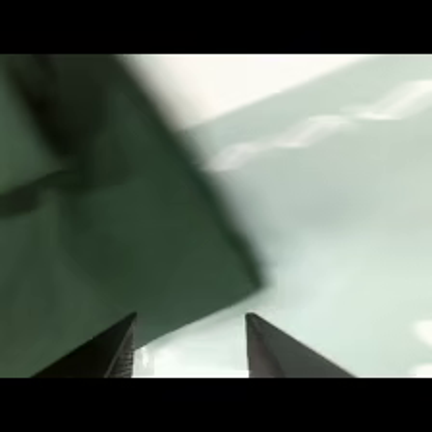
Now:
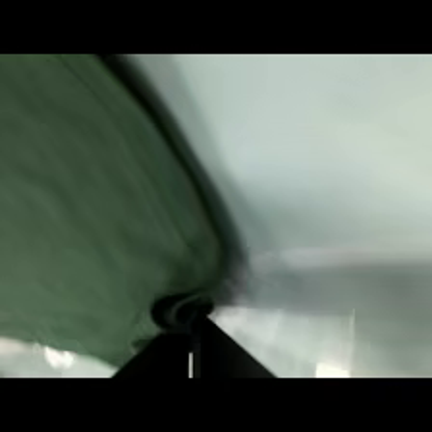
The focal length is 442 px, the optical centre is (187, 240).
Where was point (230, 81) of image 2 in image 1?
[300, 263]
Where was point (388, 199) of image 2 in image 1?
[387, 342]
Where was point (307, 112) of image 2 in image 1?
[344, 288]
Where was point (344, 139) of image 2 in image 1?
[364, 306]
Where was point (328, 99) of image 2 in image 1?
[357, 284]
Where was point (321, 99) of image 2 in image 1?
[353, 283]
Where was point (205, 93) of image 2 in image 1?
[282, 265]
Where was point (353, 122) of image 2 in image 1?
[370, 298]
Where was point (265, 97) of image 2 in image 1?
[320, 275]
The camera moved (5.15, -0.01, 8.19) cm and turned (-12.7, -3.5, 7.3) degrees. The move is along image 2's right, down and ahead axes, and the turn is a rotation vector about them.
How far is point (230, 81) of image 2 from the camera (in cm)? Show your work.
Same point in image 1: (300, 263)
Lens distortion: small
Corrected for the turn = (300, 263) rotated by (12.7, 3.5, -7.3) degrees = (327, 147)
Parallax in x = 327 - 230 = 97 px
Pixels from centre = 327 - 187 = 140 px
Depth = (focal length * move right - pixels from centre * move ahead) / parallax = (442 * 5.15 - 140 * 8.19) / 97 = (2276.3 - 1146.6) / 97 = 1129.7 / 97 = 11.6 cm
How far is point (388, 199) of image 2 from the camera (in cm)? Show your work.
Same point in image 1: (387, 342)
Lens distortion: small
Corrected for the turn = (387, 342) rotated by (12.7, 3.5, -7.3) degrees = (421, 216)
Parallax in x = 421 - 388 = 33 px
Pixels from centre = 421 - 187 = 234 px
Depth = (focal length * move right - pixels from centre * move ahead) / parallax = (442 * 5.15 - 234 * 8.19) / 33 = (2276.3 - 1916.46) / 33 = 359.84 / 33 = 10.9 cm
